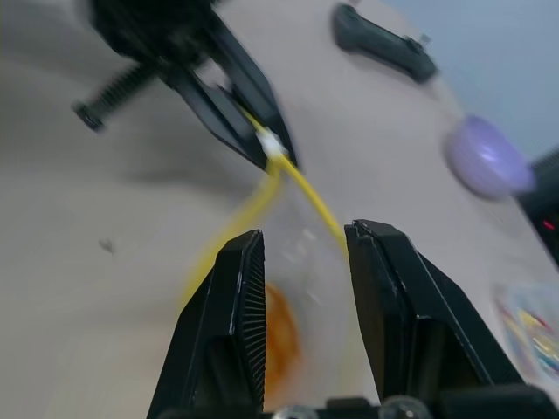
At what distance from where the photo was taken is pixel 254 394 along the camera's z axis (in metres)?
0.068

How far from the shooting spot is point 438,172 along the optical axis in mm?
473

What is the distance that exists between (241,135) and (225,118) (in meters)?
0.012

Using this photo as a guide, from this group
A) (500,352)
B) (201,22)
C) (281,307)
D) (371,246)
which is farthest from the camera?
(281,307)

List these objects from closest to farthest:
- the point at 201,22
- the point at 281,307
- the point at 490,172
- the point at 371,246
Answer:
the point at 371,246 < the point at 201,22 < the point at 281,307 < the point at 490,172

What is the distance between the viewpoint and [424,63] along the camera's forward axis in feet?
1.755

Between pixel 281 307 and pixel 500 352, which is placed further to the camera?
pixel 281 307

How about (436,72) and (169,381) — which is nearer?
(169,381)

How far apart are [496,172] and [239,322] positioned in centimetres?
49.6

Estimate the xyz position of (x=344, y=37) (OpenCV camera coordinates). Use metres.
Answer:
(0.099, -0.248, 0.492)

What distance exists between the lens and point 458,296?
6.4 centimetres

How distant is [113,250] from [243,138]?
0.112 metres

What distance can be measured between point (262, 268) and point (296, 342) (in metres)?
0.166

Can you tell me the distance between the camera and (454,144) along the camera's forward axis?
47.0 centimetres

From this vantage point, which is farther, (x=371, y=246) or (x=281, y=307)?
(x=281, y=307)

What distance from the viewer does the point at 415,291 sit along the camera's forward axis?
6.4 centimetres

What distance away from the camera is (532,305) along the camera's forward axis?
0.418 m

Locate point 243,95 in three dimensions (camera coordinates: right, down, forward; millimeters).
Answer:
(-16, -57, 172)

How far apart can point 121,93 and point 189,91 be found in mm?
39

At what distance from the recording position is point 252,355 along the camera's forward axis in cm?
6.9

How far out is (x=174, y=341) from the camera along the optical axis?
0.062 meters

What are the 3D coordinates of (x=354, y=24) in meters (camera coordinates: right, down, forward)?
(0.113, -0.267, 0.492)

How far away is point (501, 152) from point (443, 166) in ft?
0.262
